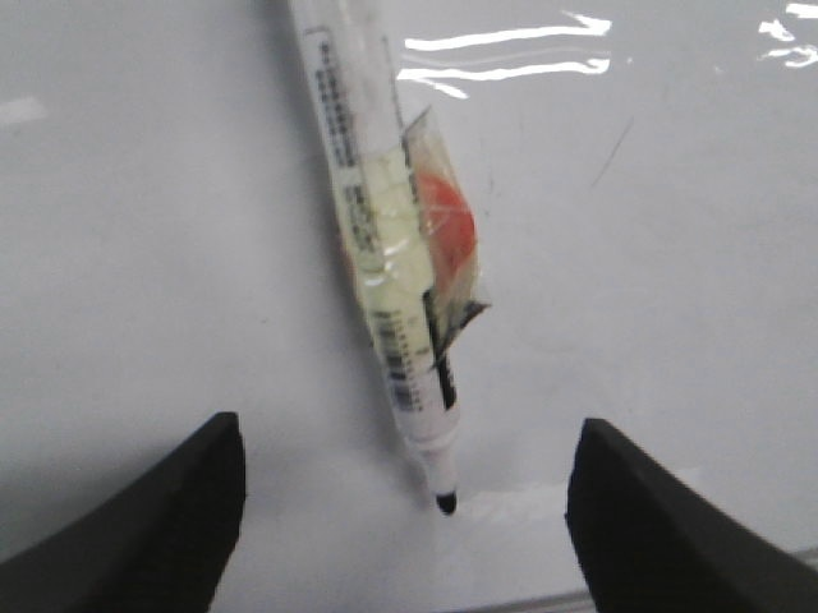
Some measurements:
camera to the marker at x=345, y=54 distance pls -> 10.7 cm
Where do I need to move, side to side and up and down, to be pointing at the marker at x=345, y=54? -> 1.0 cm left, then 7.0 cm up
